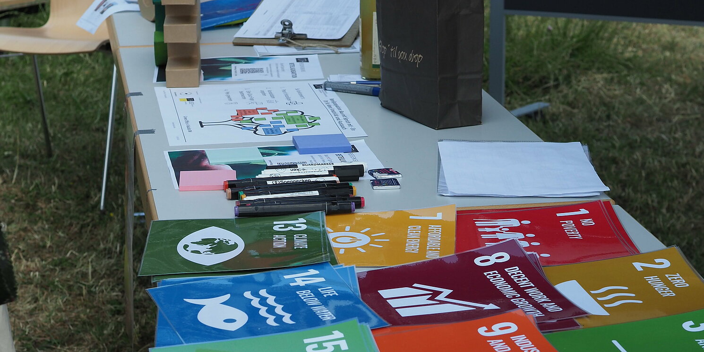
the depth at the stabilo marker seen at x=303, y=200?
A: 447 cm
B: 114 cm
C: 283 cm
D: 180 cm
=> B
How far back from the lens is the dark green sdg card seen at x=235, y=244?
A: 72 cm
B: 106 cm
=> B
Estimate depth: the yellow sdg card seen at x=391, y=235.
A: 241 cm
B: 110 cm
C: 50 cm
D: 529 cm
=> B
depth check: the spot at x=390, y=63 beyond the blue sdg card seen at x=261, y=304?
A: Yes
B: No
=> A
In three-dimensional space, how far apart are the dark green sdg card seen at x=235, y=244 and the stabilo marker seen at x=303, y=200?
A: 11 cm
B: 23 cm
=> A
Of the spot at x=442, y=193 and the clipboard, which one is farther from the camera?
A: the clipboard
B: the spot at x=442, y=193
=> A
